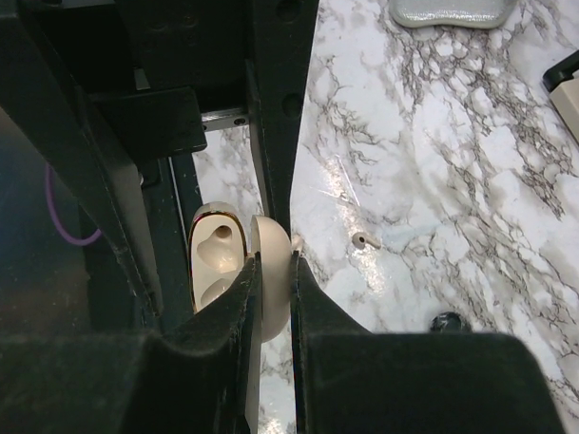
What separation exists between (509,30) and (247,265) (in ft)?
1.74

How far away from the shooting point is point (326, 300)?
0.10 m

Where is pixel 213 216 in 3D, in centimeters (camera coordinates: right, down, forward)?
(-3.0, 0.0, 14.7)

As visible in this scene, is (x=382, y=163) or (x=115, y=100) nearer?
(x=115, y=100)

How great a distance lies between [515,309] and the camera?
37.4cm

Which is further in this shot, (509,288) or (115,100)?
(509,288)

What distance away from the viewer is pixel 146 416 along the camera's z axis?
4.0 centimetres

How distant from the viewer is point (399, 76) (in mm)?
482

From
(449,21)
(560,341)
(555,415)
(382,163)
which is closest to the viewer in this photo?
(555,415)

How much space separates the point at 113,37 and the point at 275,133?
0.06 meters

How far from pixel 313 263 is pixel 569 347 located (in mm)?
265

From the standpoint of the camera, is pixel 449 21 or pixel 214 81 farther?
pixel 449 21

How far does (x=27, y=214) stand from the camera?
19.26 inches

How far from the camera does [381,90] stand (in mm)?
479

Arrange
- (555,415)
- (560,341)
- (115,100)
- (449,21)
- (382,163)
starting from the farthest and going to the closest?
(449,21), (382,163), (560,341), (115,100), (555,415)

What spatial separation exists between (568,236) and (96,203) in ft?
1.47

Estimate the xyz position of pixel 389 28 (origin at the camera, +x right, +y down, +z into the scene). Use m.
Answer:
(0.138, -0.261, 0.509)

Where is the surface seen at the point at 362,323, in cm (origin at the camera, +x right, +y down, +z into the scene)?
(7.7, 11.2, 39.1)

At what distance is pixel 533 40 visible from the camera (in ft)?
1.54

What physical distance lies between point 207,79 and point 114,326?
369 millimetres

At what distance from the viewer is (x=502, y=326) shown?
0.37 metres

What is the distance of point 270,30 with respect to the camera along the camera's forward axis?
0.381 feet

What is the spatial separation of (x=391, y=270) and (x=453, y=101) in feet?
0.75
